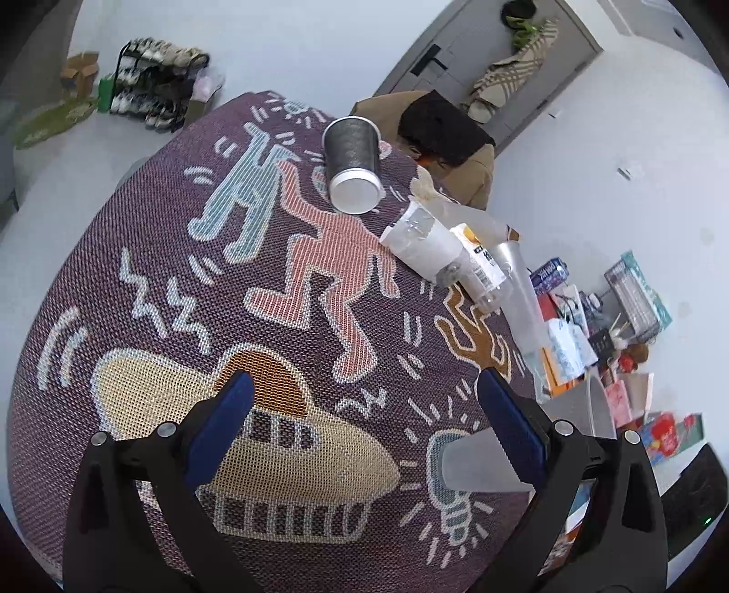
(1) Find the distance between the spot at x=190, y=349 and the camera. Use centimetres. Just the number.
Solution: 16.1
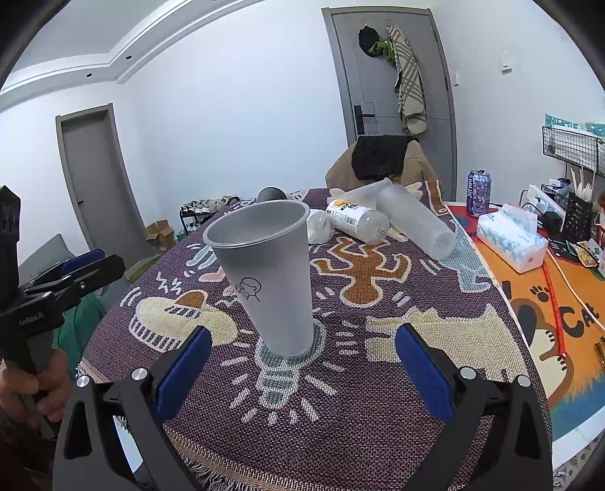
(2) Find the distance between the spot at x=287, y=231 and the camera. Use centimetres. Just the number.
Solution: 15.0
